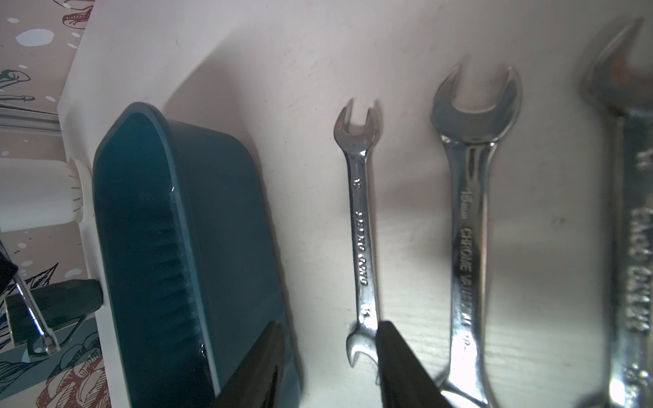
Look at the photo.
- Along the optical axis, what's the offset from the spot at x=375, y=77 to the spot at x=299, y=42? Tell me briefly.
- Close to 2.4 cm.
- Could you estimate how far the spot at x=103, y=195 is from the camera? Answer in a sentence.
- The depth is 19.4 cm.
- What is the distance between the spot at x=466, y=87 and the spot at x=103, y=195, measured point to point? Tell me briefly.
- Somewhere around 27.1 cm.
